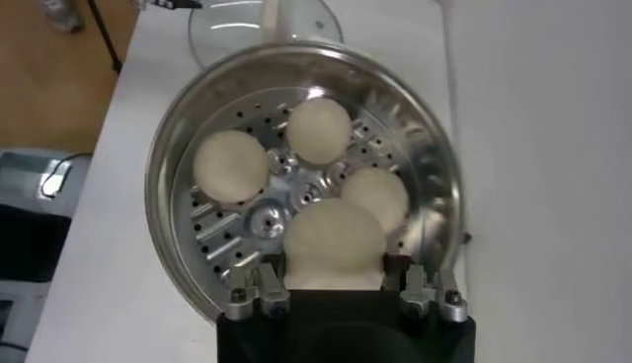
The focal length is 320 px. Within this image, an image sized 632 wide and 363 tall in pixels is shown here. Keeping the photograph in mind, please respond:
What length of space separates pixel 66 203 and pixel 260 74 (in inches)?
35.45

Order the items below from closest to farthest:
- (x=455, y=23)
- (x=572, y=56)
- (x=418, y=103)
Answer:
(x=418, y=103)
(x=572, y=56)
(x=455, y=23)

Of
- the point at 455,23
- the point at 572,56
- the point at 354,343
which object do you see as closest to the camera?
the point at 354,343

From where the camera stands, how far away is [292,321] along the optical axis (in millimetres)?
142

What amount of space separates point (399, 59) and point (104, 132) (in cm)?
54.0

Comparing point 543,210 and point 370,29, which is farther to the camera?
point 370,29

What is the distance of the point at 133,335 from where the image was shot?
40.6 cm

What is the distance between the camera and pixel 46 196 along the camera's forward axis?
3.000 feet

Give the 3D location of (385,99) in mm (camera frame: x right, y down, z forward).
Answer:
(71, -90, 349)

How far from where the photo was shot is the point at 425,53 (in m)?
0.665

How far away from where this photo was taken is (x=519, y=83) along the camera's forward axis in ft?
1.594

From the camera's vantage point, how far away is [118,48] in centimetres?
130.1

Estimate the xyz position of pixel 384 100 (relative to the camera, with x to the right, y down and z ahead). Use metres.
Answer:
(0.070, -0.090, 0.350)

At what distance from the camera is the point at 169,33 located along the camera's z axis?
0.565m

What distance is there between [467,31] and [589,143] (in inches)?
14.62

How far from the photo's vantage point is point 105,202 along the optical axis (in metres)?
0.456

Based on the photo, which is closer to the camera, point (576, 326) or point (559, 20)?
point (576, 326)

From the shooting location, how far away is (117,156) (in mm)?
482

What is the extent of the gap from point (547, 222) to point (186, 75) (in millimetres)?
580

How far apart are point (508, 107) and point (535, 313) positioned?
0.990ft

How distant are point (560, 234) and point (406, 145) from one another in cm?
22.1

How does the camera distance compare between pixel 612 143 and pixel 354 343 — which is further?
pixel 612 143

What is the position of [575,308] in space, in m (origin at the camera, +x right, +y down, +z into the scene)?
(0.279, 0.137, 0.349)
